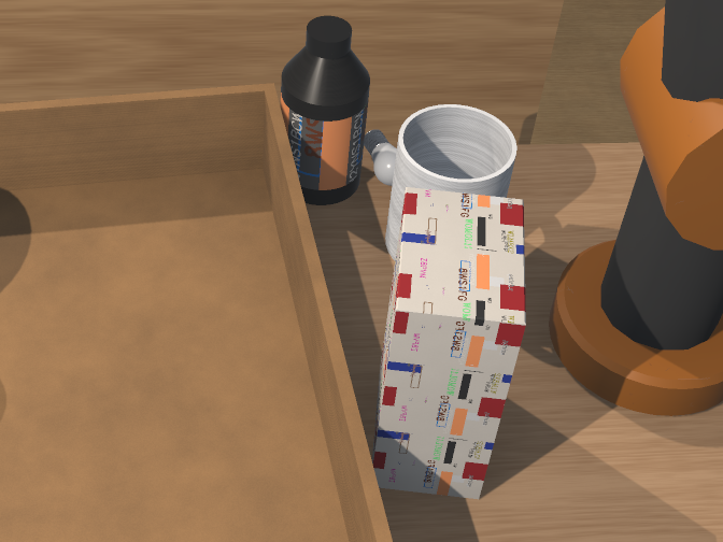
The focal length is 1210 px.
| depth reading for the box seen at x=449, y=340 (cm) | 61.0 |
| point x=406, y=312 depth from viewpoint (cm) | 59.7 |
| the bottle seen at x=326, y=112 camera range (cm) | 80.8 |
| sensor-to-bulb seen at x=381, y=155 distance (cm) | 87.7 |
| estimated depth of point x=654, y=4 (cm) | 268.0 |
